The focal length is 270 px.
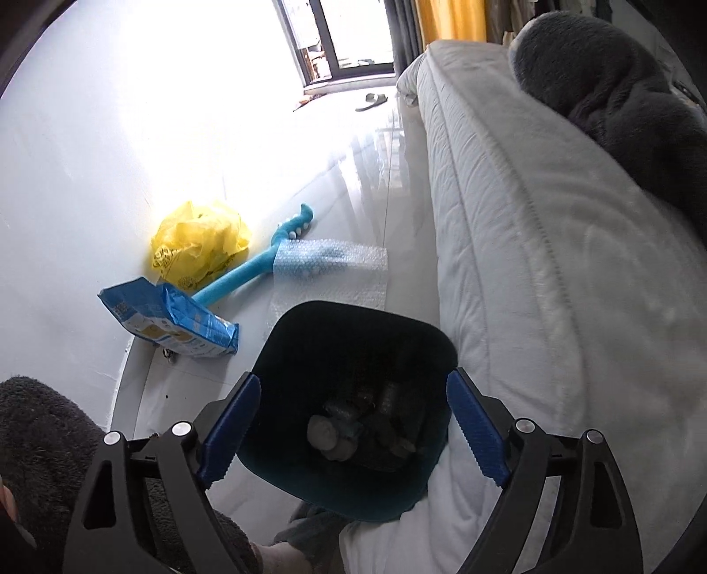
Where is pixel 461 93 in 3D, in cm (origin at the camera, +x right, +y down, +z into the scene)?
(15.8, -29.9, 29.2)

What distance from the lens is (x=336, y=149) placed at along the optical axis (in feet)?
3.45

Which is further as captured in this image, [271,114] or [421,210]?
[271,114]

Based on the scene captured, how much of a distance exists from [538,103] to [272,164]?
115.3 cm

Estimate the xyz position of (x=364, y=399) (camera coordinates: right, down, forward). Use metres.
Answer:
(0.022, 0.200, 0.503)

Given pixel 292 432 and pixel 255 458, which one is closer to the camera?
pixel 255 458

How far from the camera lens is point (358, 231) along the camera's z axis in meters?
0.77

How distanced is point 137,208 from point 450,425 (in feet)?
3.13

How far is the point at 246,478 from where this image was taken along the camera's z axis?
0.47m

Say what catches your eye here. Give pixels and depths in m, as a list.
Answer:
- bed (530, 247): 0.141 m
- crumpled yellow plastic bag (199, 243): 0.703 m
- blue snack packet (172, 322): 0.435 m
- blue toy guitar (261, 270): 0.720 m
- dark bin (354, 336): 0.322 m

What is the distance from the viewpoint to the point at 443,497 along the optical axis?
15.2 centimetres

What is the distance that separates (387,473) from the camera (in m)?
0.42

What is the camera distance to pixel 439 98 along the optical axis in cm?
41.1

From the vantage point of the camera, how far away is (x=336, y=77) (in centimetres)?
159.8

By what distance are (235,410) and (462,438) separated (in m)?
0.15

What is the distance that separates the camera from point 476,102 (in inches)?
10.17

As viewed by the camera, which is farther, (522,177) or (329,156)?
(329,156)

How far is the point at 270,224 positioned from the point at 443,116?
66.5 centimetres
